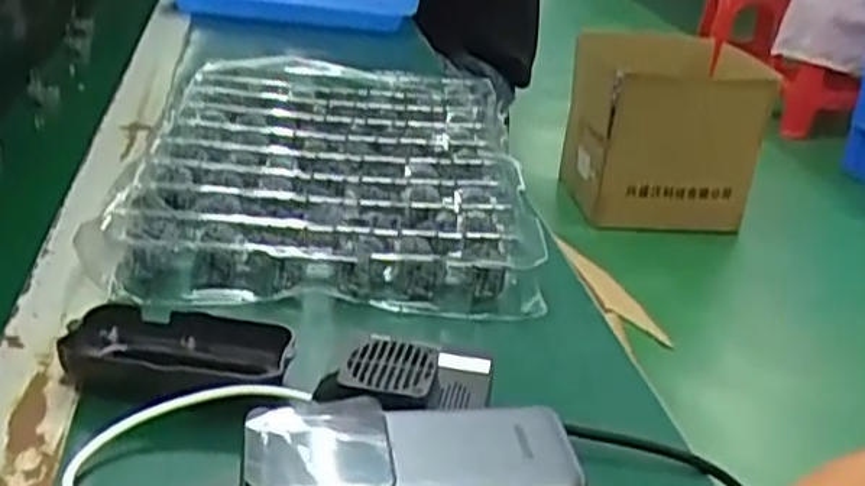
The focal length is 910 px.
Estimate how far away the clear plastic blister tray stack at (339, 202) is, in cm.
69.5
